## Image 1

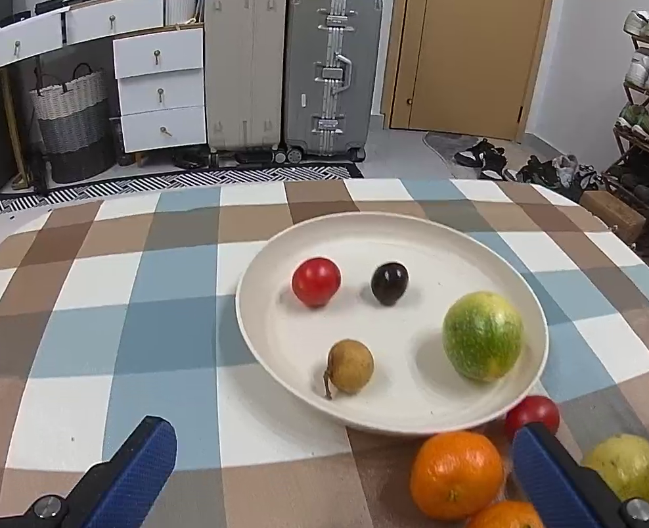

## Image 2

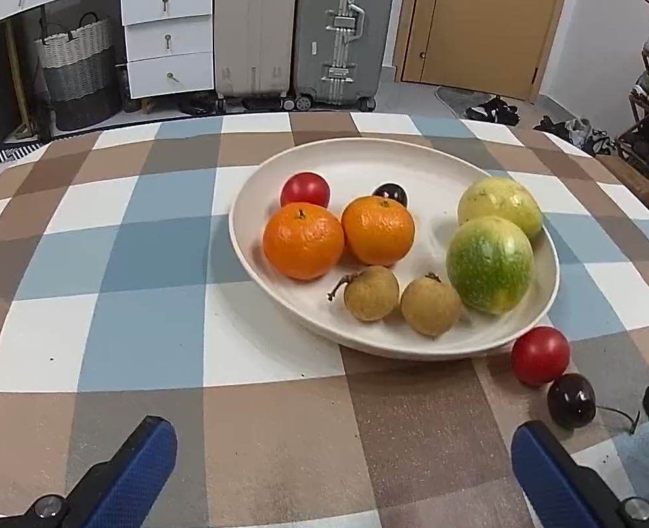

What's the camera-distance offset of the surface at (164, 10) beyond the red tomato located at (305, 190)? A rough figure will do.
980mm
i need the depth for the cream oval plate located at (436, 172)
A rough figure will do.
301mm
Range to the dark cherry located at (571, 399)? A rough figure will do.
152mm
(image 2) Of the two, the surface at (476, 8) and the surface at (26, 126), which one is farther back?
The surface at (476, 8)
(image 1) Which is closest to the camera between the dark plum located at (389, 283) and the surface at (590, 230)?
The dark plum located at (389, 283)
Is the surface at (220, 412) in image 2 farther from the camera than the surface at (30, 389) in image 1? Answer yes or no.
No
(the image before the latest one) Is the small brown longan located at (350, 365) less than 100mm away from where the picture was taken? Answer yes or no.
No
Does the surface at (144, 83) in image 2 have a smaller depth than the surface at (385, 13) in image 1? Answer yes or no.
Yes
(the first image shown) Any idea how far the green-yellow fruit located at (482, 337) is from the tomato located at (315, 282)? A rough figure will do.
108mm
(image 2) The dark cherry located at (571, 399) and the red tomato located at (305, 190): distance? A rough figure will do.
184mm
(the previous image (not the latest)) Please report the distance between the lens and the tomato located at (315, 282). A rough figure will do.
254mm
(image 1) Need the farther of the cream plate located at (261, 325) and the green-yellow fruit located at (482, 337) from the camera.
The cream plate
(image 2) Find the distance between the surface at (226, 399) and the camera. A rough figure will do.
170mm
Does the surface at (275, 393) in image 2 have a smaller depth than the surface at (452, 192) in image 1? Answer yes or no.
Yes
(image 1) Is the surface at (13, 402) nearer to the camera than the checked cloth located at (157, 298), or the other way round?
The surface at (13, 402)
